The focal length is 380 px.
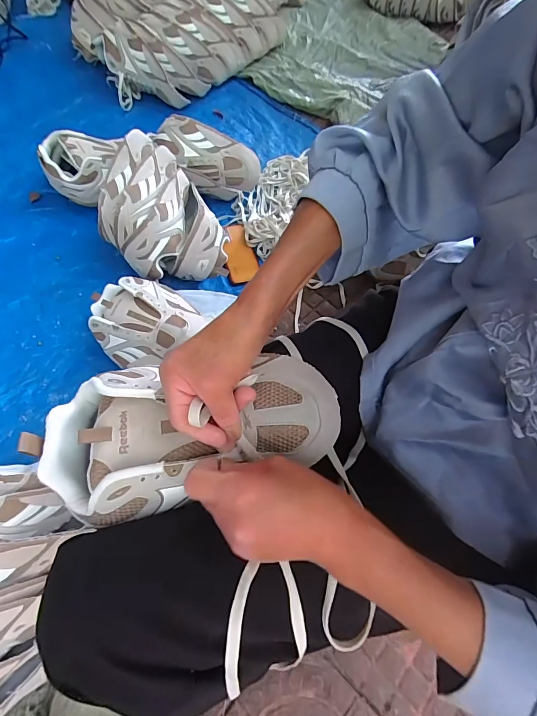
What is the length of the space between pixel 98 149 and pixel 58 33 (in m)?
0.600

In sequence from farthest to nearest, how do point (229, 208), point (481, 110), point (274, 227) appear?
point (229, 208) > point (274, 227) > point (481, 110)

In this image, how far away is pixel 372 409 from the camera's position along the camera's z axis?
15.02 inches

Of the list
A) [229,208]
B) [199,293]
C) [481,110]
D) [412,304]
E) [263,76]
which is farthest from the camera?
[263,76]

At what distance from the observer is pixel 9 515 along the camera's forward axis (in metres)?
0.471

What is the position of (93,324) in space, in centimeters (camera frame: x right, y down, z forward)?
(-30.3, -5.8, 63.9)

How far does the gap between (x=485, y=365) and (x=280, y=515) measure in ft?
0.673

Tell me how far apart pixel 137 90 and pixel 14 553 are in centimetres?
111.9

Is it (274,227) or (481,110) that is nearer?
(481,110)

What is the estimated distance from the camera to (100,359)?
0.712m

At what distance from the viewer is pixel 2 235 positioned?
2.676 feet

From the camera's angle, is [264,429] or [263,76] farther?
[263,76]

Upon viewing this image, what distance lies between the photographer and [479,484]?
1.041ft

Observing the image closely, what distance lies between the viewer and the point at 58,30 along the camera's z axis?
3.557ft

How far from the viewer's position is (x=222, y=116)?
1046mm

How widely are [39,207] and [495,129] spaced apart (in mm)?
942

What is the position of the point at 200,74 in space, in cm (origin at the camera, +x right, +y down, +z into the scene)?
(-19.4, -80.0, 103.6)

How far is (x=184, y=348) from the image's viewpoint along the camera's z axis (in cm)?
26.9

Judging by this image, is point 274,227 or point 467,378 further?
point 274,227

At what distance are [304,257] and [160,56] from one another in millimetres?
1026

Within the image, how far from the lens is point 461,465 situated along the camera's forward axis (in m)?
0.322

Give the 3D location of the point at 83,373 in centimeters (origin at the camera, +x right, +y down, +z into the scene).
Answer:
(-35.1, 2.7, 70.3)

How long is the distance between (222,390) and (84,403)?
152 millimetres
